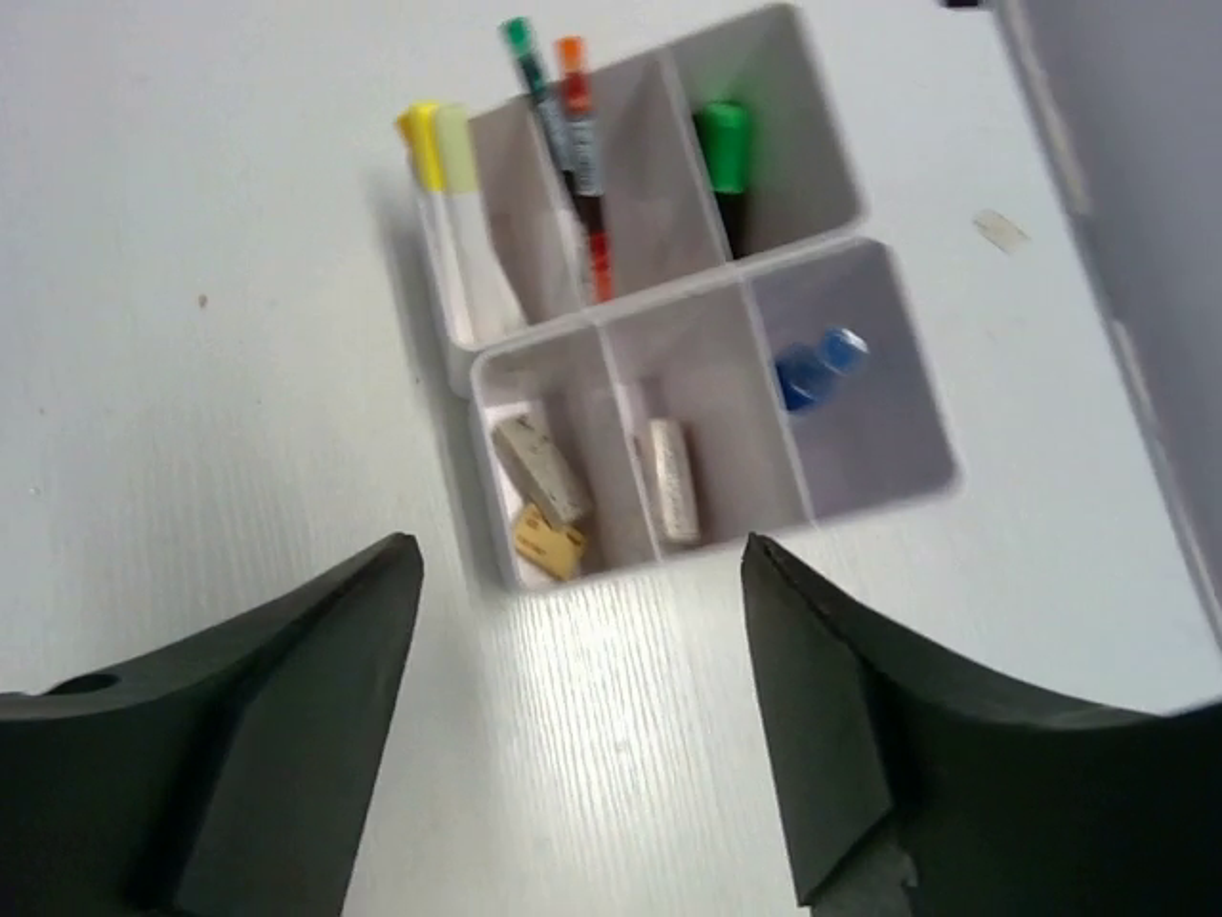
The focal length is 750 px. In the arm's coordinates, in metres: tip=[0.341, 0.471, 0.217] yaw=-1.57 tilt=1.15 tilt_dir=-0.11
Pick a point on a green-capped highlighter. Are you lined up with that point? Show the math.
Green-capped highlighter: pixel (722, 123)
Spot straight below the gripper: (497, 611)
Error right in the picture: about 0.078 m
Error up in the picture: about 0.199 m
Picture right, in the arm's axes = (cos(yaw), sin(yaw)) = (cos(-1.57), sin(-1.57)) = (0.001, -1.000)
Picture up, in the arm's axes = (-sin(yaw), cos(yaw)) = (1.000, 0.001)
Move = error right * picture right + error up * picture up = 0.078 * (0.001, -1.000) + 0.199 * (1.000, 0.001) = (0.199, -0.078) m
New position = tip + move = (0.341, 0.471) + (0.199, -0.078) = (0.540, 0.393) m
Distance to move = sqrt(0.199^2 + (-0.078)^2) = 0.214 m
Lined up (within 0.02 m)? 0.214 >= 0.02, so no
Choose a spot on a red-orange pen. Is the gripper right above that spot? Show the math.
Red-orange pen: pixel (575, 85)
Spot straight below the gripper: (497, 611)
Error right in the picture: about 0.012 m
Error up in the picture: about 0.192 m
Picture right, in the arm's axes = (cos(yaw), sin(yaw)) = (cos(-1.57), sin(-1.57)) = (0.001, -1.000)
Picture up, in the arm's axes = (-sin(yaw), cos(yaw)) = (1.000, 0.001)
Move = error right * picture right + error up * picture up = 0.012 * (0.001, -1.000) + 0.192 * (1.000, 0.001) = (0.192, -0.012) m
New position = tip + move = (0.341, 0.471) + (0.192, -0.012) = (0.533, 0.459) m
Distance to move = sqrt(0.192^2 + (-0.012)^2) = 0.192 m
Lined up (within 0.02 m)? 0.192 >= 0.02, so no
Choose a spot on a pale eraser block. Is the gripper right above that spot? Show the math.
Pale eraser block: pixel (531, 459)
Spot straight below the gripper: (497, 611)
Error right in the picture: about 0.012 m
Error up in the picture: about 0.069 m
Picture right, in the arm's axes = (cos(yaw), sin(yaw)) = (cos(-1.57), sin(-1.57)) = (0.001, -1.000)
Picture up, in the arm's axes = (-sin(yaw), cos(yaw)) = (1.000, 0.001)
Move = error right * picture right + error up * picture up = 0.012 * (0.001, -1.000) + 0.069 * (1.000, 0.001) = (0.069, -0.012) m
New position = tip + move = (0.341, 0.471) + (0.069, -0.012) = (0.410, 0.459) m
Distance to move = sqrt(0.069^2 + (-0.012)^2) = 0.070 m
Lined up (within 0.02 m)? 0.070 >= 0.02, so no
